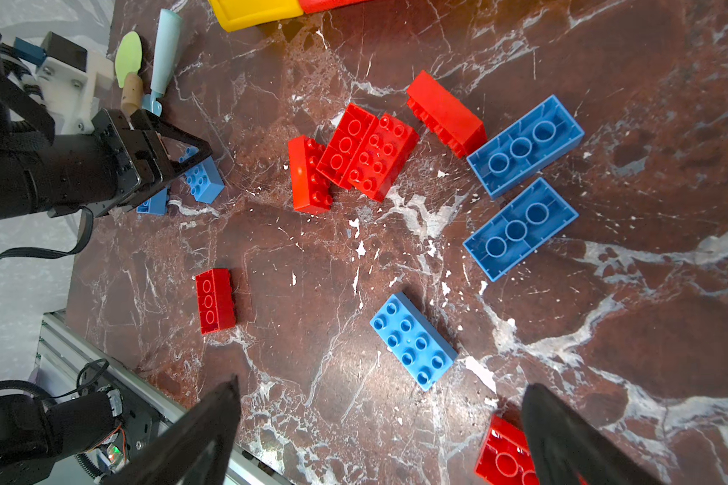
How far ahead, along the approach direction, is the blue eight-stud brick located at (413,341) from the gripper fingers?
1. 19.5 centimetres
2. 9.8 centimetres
2

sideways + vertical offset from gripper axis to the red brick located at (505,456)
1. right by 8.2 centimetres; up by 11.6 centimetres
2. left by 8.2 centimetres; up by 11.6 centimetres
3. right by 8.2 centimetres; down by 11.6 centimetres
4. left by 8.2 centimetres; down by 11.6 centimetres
3

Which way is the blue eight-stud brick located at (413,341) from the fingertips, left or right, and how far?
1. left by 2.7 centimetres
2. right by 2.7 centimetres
2

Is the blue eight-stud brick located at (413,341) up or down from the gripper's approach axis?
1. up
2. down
2

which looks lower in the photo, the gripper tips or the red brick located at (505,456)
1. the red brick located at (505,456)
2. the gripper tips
1

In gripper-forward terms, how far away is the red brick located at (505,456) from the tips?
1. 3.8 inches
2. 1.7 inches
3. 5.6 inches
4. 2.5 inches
2

